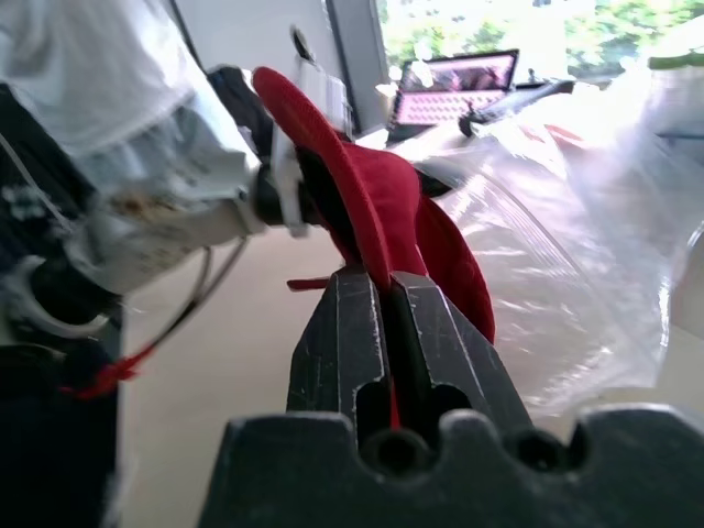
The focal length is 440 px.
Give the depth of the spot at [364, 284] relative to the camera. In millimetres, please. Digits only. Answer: 86
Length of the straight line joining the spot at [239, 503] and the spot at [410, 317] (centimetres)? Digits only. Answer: 4.0
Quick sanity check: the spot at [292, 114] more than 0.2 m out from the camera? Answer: no
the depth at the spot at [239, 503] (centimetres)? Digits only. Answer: 4.8
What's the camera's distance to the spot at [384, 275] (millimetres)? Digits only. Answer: 93
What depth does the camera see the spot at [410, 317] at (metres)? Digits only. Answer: 0.075
